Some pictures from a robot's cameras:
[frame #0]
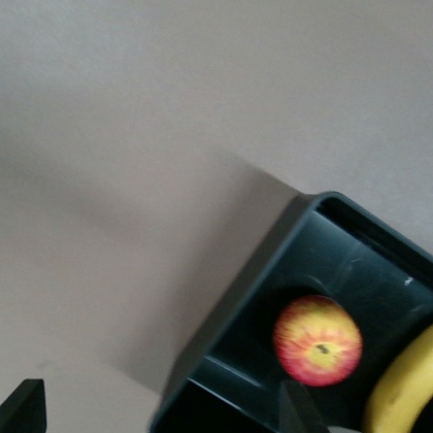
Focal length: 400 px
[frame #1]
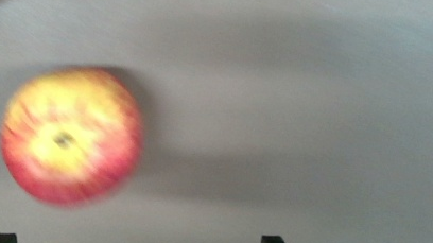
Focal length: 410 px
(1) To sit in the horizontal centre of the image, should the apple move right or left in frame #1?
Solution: right
